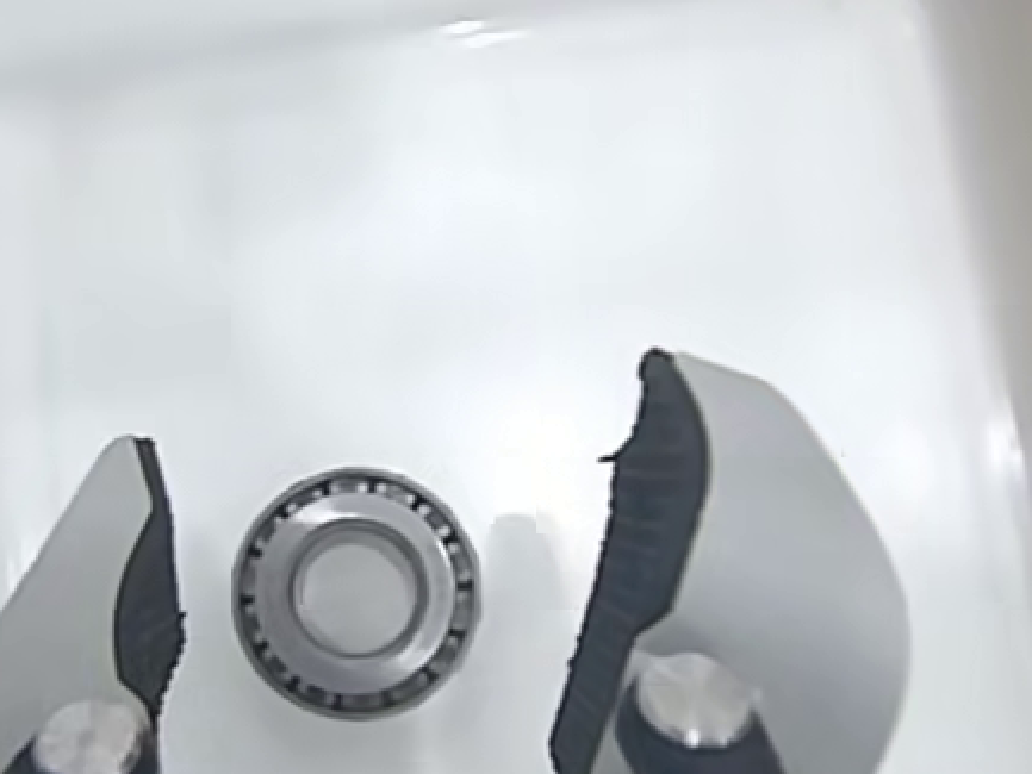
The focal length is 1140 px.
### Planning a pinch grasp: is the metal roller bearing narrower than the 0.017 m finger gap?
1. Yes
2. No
2

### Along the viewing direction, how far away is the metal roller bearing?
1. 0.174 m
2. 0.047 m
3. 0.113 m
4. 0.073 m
1

